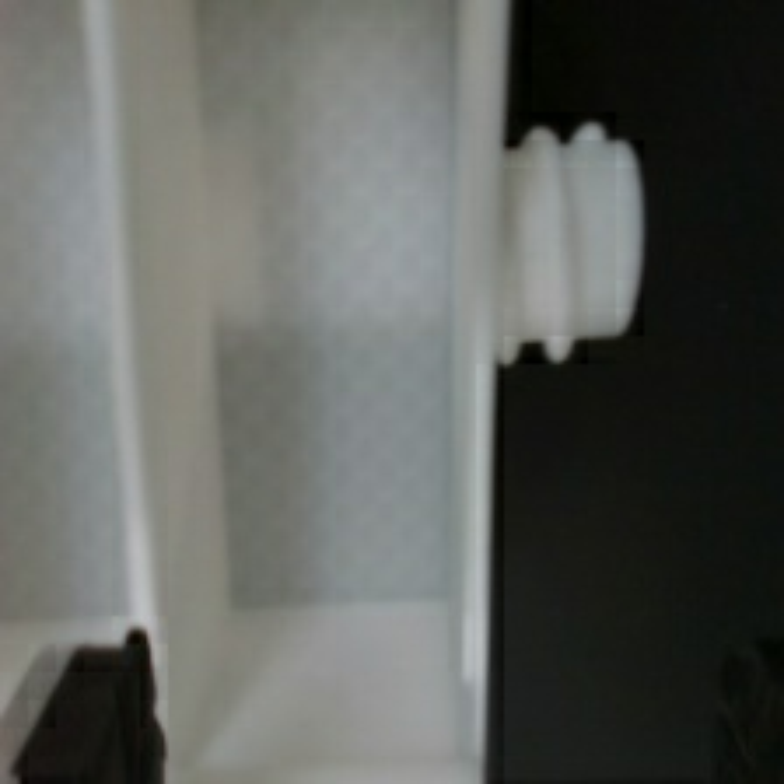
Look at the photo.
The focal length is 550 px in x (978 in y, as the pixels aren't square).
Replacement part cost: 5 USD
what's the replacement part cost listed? 5 USD
Tell me the distance from the camera to the ribbed white knob near <579, 243>. (Unit: cm) Round it. Don't use digits. ten centimetres
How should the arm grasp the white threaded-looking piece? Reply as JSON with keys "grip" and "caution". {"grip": "close the fingers on opposite sides of its round body", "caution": "use light force and don't pull hard, it may be attached to the white panel beside it"}
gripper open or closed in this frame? It looks open, with dark finger parts well apart at the two bottom corners.
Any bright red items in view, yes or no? No, everything in view is white, grey or black.
